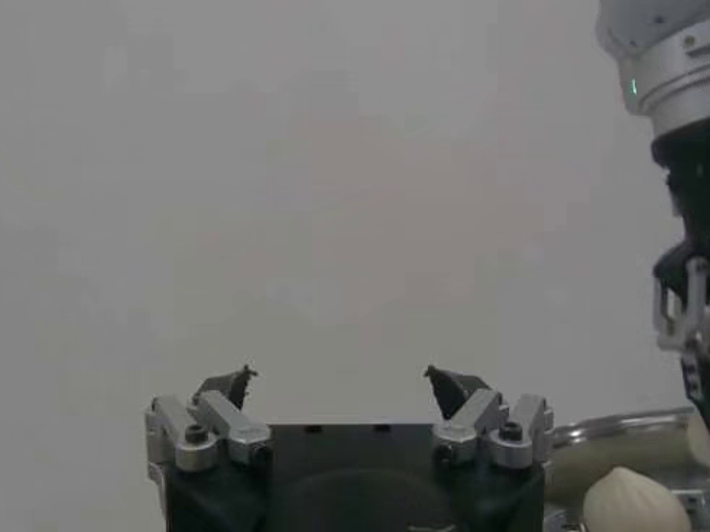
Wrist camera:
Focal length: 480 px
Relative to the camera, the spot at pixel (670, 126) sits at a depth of 28.6 centimetres.
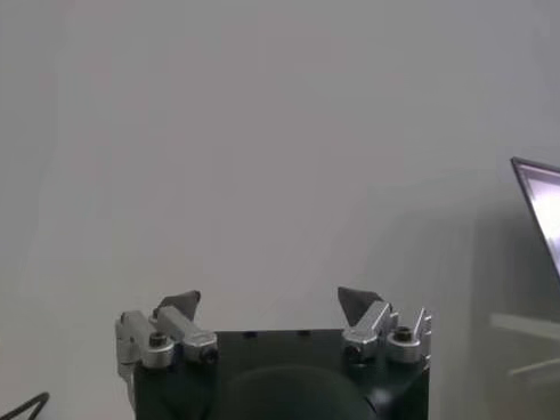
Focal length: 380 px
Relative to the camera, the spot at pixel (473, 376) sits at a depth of 63.8 centimetres.
